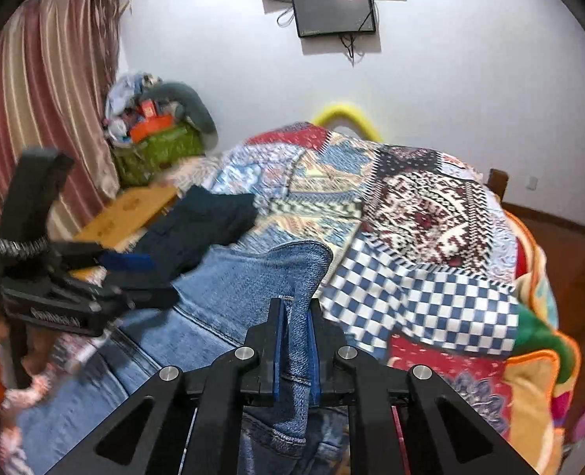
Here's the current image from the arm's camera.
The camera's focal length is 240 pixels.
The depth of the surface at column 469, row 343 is 0.206 metres.
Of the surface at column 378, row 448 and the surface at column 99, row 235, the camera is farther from the surface at column 99, row 235.
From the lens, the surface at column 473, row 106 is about 0.880 metres away.
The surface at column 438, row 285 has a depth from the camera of 0.266 metres.
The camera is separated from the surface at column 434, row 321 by 0.244 metres.
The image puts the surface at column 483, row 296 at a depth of 0.218 metres.
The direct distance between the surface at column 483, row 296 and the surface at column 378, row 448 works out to 0.277 metres.
